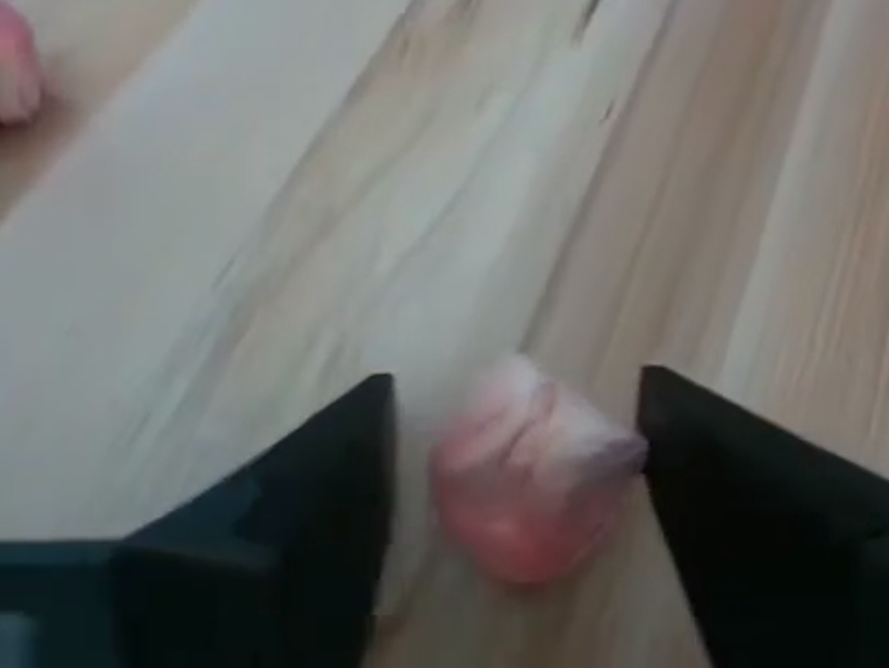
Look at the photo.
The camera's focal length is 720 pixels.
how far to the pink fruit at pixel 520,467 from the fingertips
0.7 in
